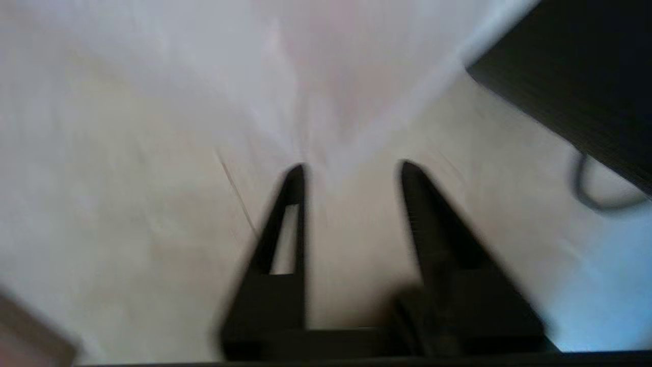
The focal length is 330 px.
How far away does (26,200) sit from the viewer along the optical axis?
13.52 inches

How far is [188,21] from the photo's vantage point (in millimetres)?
299

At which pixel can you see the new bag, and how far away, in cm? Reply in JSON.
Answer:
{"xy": [330, 77], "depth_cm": 35.8}

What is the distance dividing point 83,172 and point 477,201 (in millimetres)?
519

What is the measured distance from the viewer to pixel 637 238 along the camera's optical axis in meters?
0.664

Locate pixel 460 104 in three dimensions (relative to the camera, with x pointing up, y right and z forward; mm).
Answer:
(104, 169, 413)

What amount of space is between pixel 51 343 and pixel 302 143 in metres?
0.424

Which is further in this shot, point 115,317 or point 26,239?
point 115,317

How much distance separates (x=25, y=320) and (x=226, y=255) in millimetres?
254

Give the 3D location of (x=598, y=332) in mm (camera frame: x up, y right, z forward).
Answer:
(-375, 704, 846)

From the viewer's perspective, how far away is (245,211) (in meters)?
0.423

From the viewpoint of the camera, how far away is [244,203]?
416 millimetres

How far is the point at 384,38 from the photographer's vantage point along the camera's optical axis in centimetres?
35.0

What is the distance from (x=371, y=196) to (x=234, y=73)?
0.779 feet

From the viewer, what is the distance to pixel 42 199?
0.347 meters

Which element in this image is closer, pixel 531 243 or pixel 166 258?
pixel 166 258

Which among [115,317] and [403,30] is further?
[115,317]

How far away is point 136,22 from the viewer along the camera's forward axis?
0.290 metres
